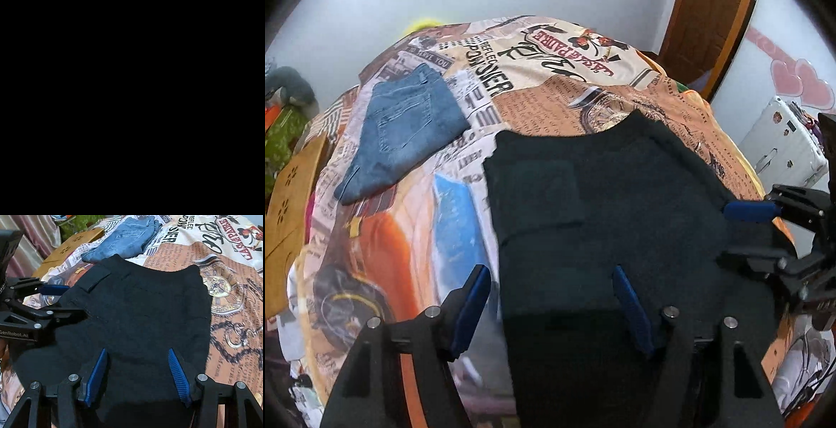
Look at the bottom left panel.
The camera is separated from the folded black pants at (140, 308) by 160 mm.
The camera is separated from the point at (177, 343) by 125 mm.
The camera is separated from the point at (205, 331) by 125 mm.
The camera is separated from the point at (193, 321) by 132 mm.
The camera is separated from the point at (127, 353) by 130 mm.
